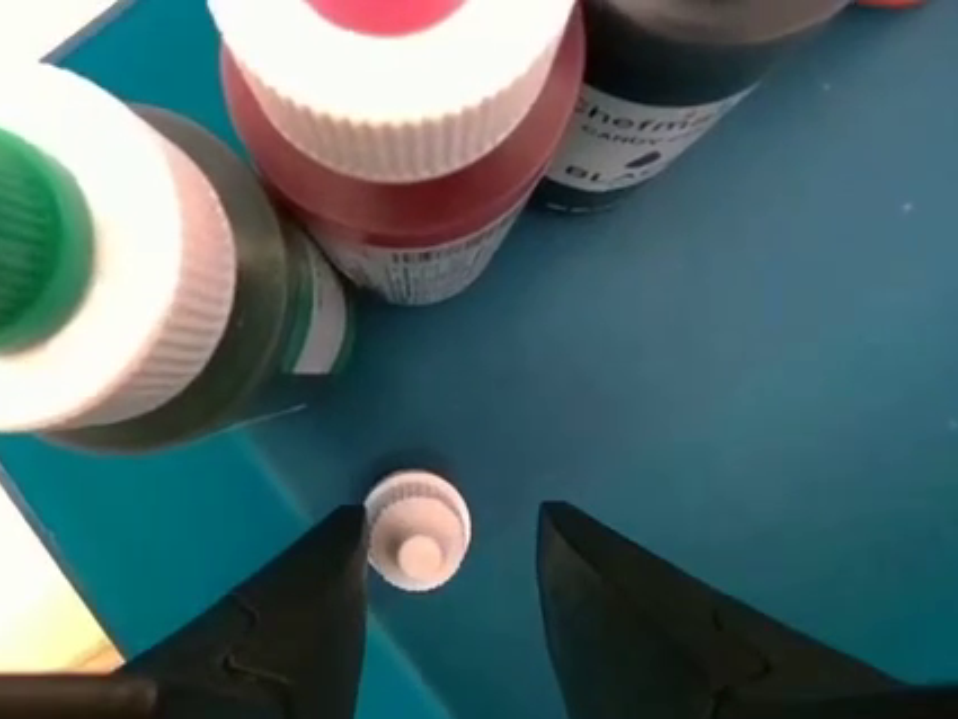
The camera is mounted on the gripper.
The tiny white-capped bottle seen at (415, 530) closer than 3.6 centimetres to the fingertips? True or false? True
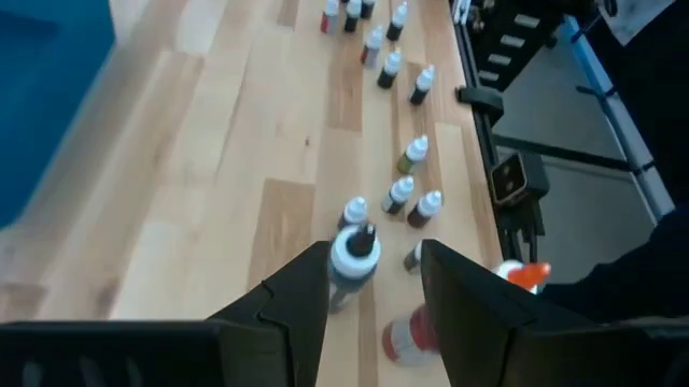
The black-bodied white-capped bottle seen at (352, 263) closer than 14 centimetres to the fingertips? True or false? True
